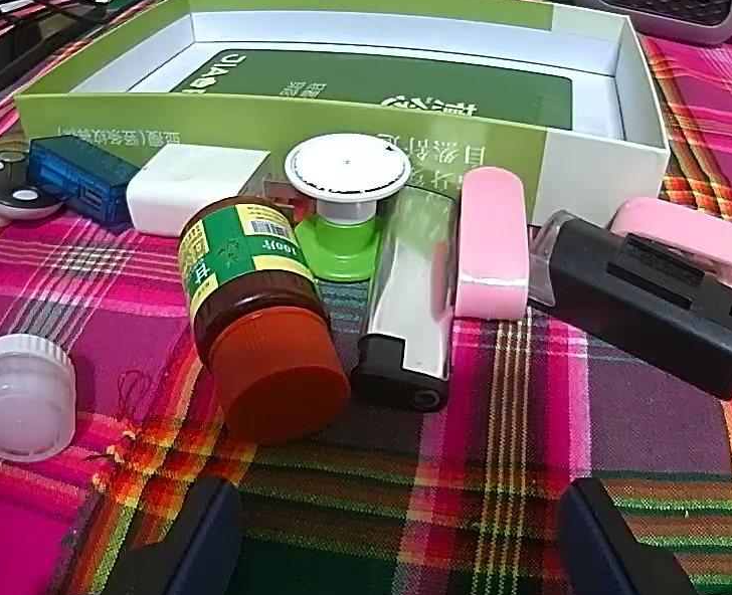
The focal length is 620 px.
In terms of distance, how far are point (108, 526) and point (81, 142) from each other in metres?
0.149

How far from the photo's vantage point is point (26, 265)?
0.620 ft

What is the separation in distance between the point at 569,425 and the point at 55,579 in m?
0.121

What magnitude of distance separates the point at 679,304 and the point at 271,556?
0.111 meters

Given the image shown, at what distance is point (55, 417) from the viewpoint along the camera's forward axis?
5.03 inches

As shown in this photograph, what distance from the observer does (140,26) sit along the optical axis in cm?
28.2

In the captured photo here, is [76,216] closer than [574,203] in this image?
No

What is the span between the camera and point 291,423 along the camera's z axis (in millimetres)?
131

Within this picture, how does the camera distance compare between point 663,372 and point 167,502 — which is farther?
point 663,372

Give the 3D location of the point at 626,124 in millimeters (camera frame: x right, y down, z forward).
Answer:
(108, -74, 235)

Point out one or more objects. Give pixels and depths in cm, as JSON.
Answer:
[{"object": "green box", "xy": [295, 130], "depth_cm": 19.0}, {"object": "flat green printed card", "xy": [400, 86], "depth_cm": 26.9}, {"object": "small white-capped jar", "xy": [23, 398], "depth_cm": 12.1}]

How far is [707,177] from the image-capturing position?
21.7 centimetres

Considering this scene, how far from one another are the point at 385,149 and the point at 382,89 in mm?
108

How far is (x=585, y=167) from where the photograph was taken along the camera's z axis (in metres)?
0.171

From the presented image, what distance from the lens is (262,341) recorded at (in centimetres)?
12.3

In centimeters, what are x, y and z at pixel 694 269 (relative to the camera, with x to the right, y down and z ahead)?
(8.4, -0.8, 14.4)

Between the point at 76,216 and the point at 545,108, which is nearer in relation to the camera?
the point at 76,216

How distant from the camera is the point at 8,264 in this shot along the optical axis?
19.1 cm
